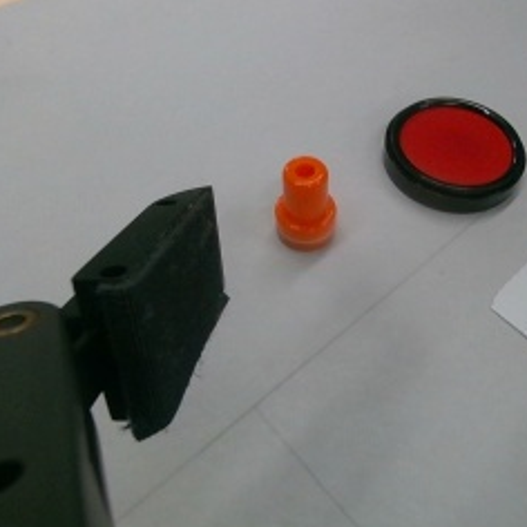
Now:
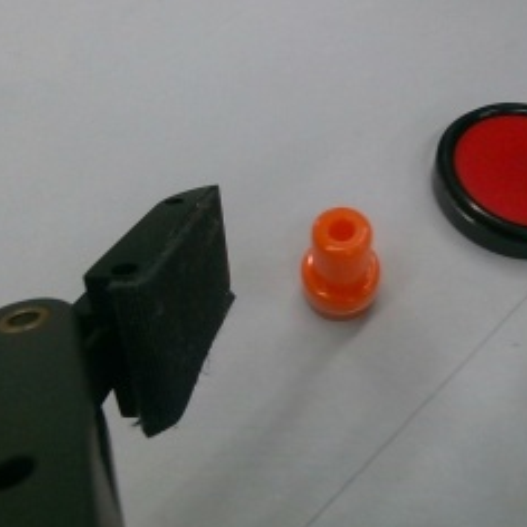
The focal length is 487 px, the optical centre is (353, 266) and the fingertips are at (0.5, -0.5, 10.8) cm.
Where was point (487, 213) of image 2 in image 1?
[423, 176]
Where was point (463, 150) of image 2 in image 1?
[407, 132]
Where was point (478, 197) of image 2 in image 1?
[419, 166]
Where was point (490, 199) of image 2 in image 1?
[428, 168]
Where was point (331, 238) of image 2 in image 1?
[297, 175]
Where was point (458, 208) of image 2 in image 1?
[402, 175]
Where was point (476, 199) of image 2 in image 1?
[417, 168]
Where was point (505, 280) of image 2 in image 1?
[436, 227]
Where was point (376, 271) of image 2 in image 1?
[333, 212]
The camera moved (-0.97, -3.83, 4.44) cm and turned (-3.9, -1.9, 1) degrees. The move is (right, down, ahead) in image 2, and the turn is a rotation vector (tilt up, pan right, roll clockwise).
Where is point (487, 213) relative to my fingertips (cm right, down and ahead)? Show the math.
Same point in image 1: (423, 176)
Lens distortion: small
Without the rotation = (423, 176) rotated by (3.9, 1.9, -1) degrees = (439, 139)
Parallax in y = 139 − 213 = -74 px
Pixels from centre = 139 − 266 = -127 px
Depth = (focal length × move down − pixels from centre × move ahead) ÷ parallax = (487 × (-3.83) − (-127) × 4.44) ÷ (-74) = (-1865.21 − (-563.88)) ÷ (-74) = -1301.33 ÷ (-74) = 17.6 cm
Right of the camera = (x − centre x) × depth ÷ focal length = (487 − 353) × 17.6 ÷ 487 = 4.8 cm
Down from the camera = (y − centre y) × depth ÷ focal length = (213 − 266) × 17.6 ÷ 487 = -1.9 cm
From the fingertips = (right, down, depth) − fingertips = (4.8, -1.9, 17.6) − (0.5, -0.5, 10.8) = (4.3, -1.4, 6.8) cm
Is that point where the fingertips would close? no
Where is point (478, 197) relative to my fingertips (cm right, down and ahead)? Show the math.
Same point in image 1: (419, 166)
Lens distortion: small
Without the rotation = (419, 166) rotated by (3.9, 1.9, -1) degrees = (435, 129)
Parallax in y = 129 − 197 = -68 px
Pixels from centre = 129 − 266 = -137 px
Depth = (focal length × move down − pixels from centre × move ahead) ÷ parallax = (487 × (-3.83) − (-137) × 4.44) ÷ (-68) = (-1865.21 − (-608.28)) ÷ (-68) = -1256.93 ÷ (-68) = 18.5 cm
Right of the camera = (x − centre x) × depth ÷ focal length = (478 − 353) × 18.5 ÷ 487 = 4.7 cm
Down from the camera = (y − centre y) × depth ÷ focal length = (197 − 266) × 18.5 ÷ 487 = -2.6 cm
From the fingertips = (right, down, depth) − fingertips = (4.7, -2.6, 18.5) − (0.5, -0.5, 10.8) = (4.2, -2.1, 7.7) cm
Is that point where the fingertips would close? no
